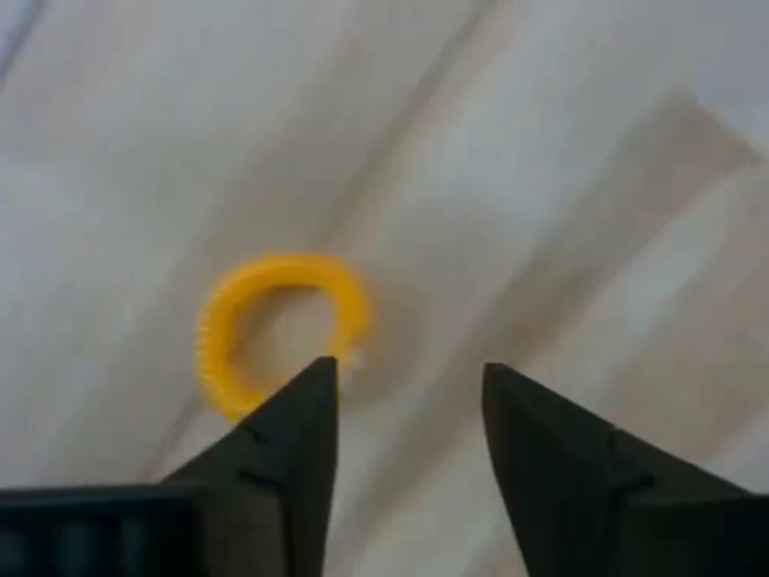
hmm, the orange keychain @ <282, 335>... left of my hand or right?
left
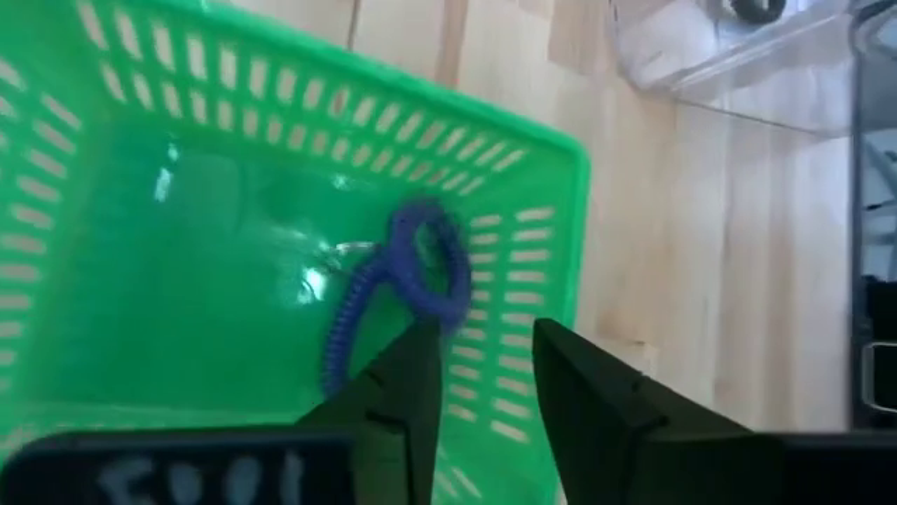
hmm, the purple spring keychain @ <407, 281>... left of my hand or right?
left
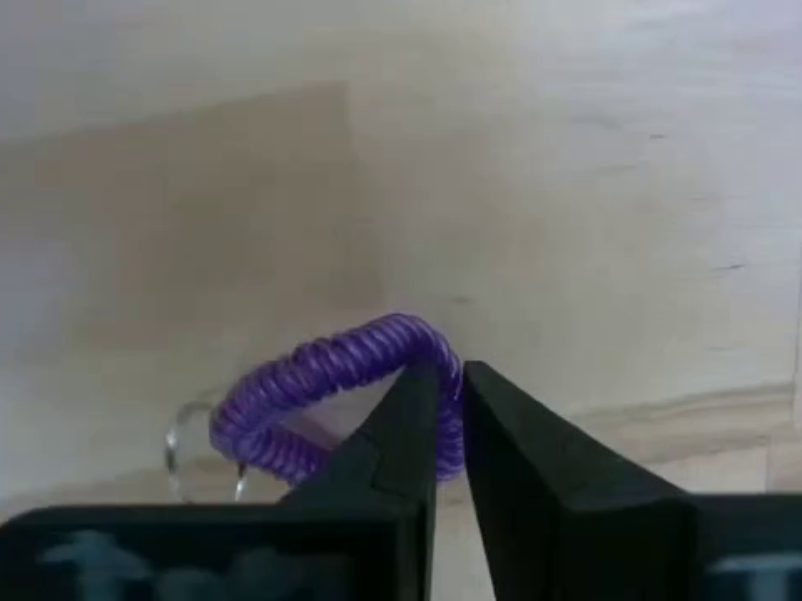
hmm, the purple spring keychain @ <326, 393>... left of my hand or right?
left
